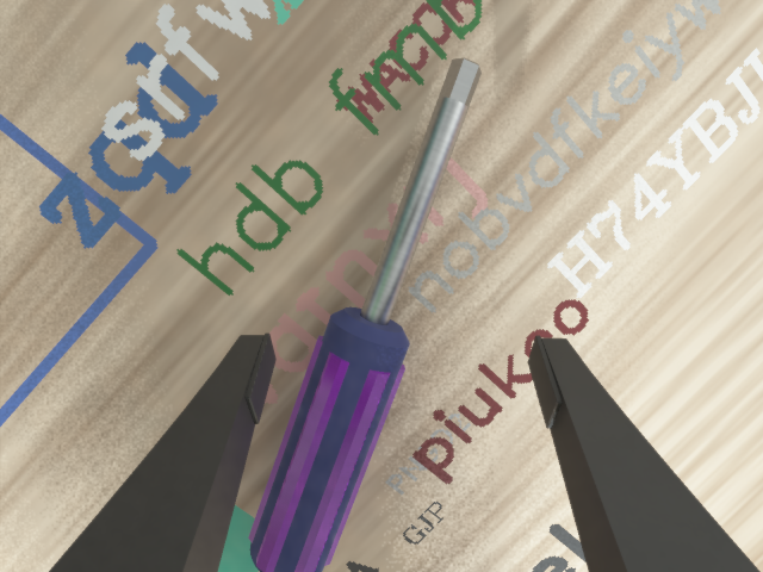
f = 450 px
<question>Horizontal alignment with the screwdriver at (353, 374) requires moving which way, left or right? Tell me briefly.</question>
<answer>Going by the photo, left.</answer>
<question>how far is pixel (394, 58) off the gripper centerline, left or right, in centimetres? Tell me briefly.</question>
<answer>From here, 0.3 centimeters to the left.</answer>
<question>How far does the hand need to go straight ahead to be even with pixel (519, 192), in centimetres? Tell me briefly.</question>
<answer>Approx. 4.7 centimeters.</answer>
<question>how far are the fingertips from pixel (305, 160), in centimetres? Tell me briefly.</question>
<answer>approx 5.8 centimeters</answer>
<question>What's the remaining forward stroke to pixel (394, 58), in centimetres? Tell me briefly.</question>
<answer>Close to 5.9 centimeters.</answer>
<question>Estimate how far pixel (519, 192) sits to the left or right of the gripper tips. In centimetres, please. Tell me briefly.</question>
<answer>3.5 centimeters to the right, more or less.</answer>
